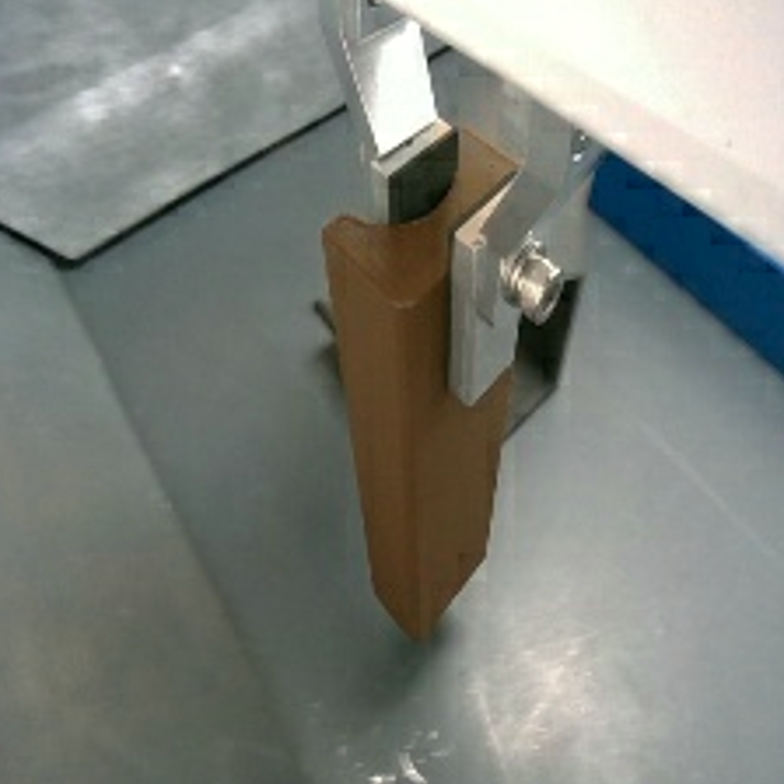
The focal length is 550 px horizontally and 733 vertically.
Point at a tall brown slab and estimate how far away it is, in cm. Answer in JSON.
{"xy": [425, 460], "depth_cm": 16.7}
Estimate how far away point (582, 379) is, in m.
0.359
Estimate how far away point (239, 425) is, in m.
0.348
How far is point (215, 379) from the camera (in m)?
0.364
